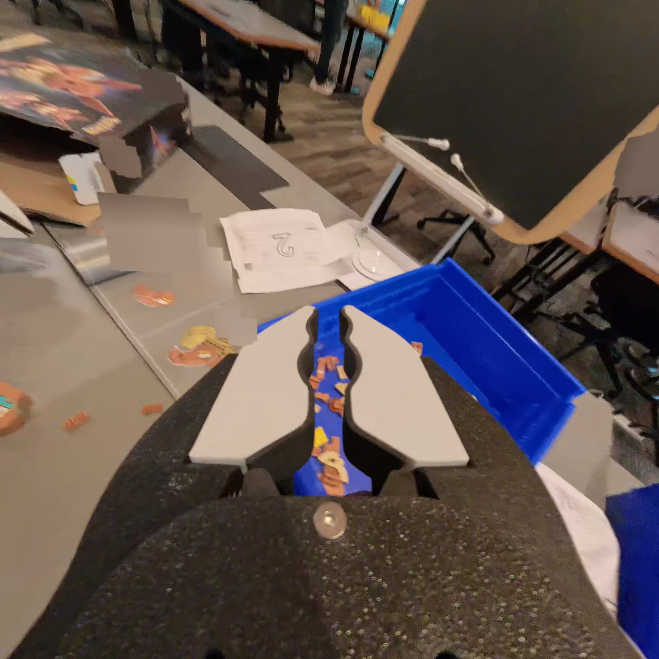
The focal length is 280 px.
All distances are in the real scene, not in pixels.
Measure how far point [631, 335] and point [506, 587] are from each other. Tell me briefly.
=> Straight-line distance, point [631, 335] to point [506, 587]: 85 inches.
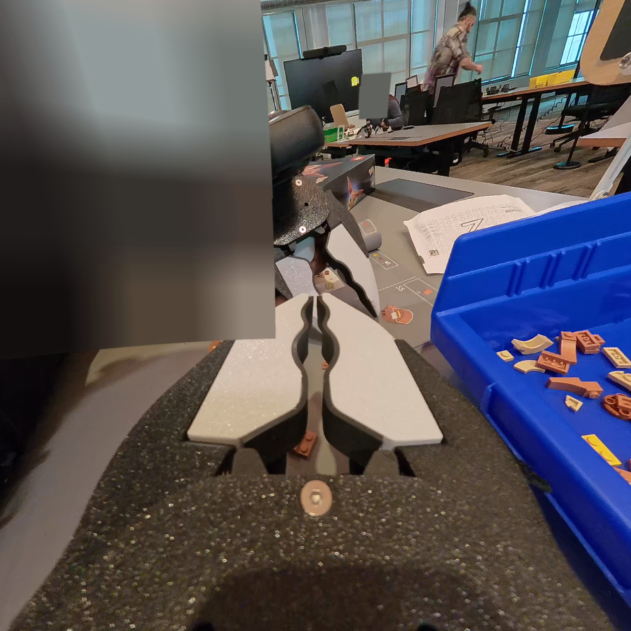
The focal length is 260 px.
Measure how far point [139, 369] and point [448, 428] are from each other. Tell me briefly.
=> Straight-line distance, point [139, 369] to point [448, 428]: 12 inches.
